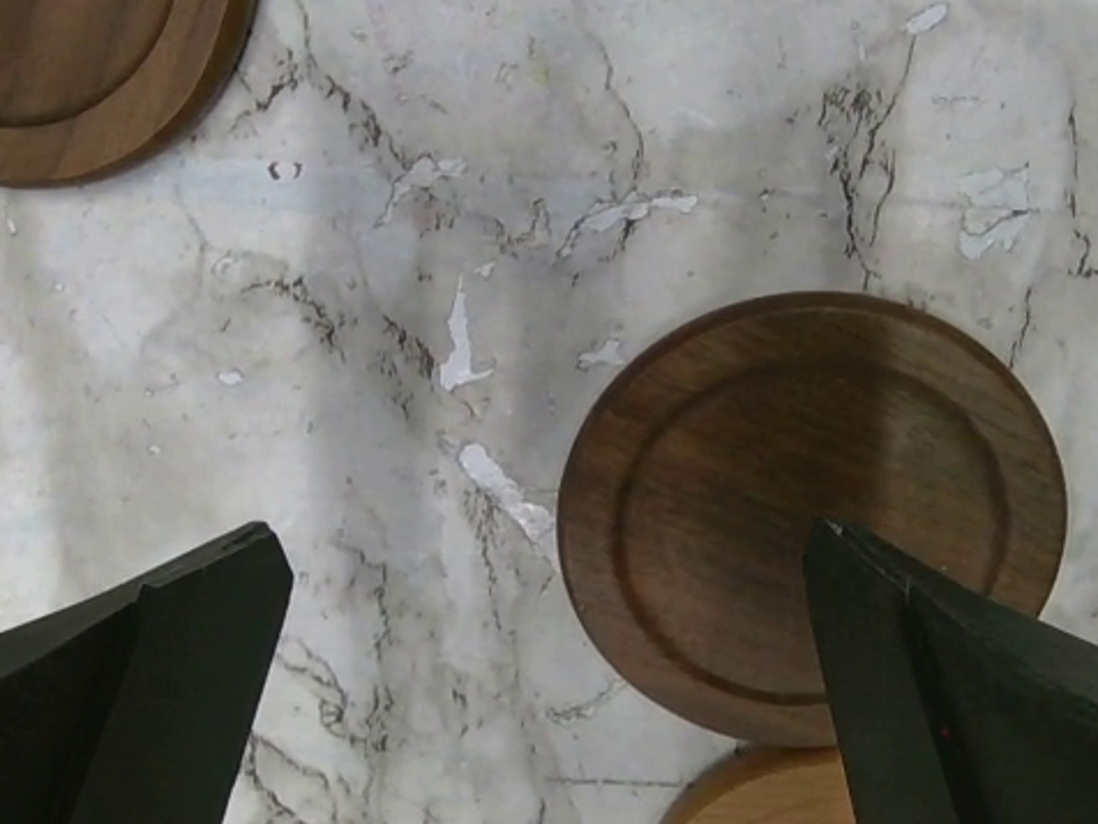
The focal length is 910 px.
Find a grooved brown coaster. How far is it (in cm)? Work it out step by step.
Position in the image: (787, 412)
Edges: (593, 636), (1012, 375)
Apparent size = √((1012 − 593)² + (636 − 375)²) = 494 px
Real size ≈ 8.8 cm
Distance from the camera = focal length × real size / apparent size = 910 × 8.8 / 494 = 16.2 cm
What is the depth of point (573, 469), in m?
0.163
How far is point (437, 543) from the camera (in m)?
0.178
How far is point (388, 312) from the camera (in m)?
0.162
